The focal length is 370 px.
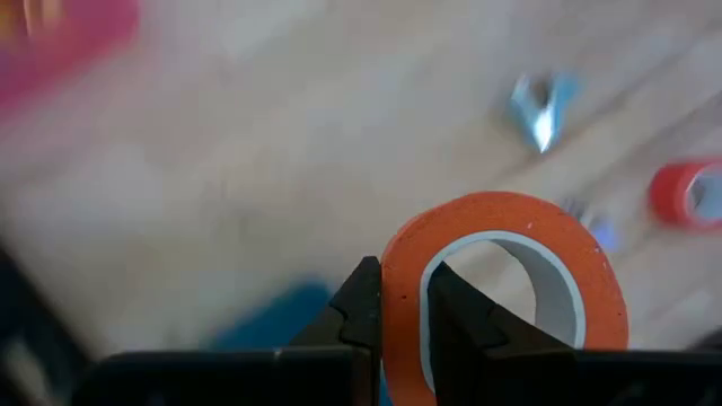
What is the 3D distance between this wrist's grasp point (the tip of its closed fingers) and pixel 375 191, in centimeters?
18.2

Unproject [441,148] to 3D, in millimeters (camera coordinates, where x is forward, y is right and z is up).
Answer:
(291, 62, 47)

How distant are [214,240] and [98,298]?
0.317ft

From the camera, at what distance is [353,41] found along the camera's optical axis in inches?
10.96

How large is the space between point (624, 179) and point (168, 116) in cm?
37.2

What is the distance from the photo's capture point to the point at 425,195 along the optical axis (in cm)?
29.3

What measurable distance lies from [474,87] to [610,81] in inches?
4.68

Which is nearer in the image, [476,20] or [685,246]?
[476,20]

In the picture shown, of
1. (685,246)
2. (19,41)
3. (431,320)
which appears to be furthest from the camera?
(685,246)

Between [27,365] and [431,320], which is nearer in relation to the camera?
[431,320]

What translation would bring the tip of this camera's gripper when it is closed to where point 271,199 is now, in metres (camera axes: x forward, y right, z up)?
(0.171, -0.081, 0.025)

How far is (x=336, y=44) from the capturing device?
277 millimetres

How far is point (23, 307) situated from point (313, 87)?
0.266m

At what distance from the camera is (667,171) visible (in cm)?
30.3

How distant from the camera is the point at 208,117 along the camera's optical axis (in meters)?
0.272

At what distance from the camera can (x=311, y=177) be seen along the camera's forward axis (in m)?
0.283

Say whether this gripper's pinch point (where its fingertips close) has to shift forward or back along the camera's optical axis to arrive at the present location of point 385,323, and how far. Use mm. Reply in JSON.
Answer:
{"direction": "back", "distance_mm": 19}

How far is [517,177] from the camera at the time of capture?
11.79 inches

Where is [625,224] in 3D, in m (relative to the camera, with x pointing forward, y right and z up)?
(0.312, 0.226, -0.016)

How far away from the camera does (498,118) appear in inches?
11.58

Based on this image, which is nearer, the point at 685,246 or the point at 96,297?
the point at 96,297

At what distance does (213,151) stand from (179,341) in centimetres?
14.9

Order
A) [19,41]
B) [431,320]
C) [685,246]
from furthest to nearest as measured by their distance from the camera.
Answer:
1. [685,246]
2. [19,41]
3. [431,320]

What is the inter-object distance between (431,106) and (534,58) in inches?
3.71

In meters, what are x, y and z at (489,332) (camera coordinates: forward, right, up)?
(0.064, 0.022, -0.022)

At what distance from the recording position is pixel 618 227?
31.2cm

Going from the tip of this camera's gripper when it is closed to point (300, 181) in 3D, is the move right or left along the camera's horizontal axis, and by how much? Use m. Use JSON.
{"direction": "left", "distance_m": 0.059}
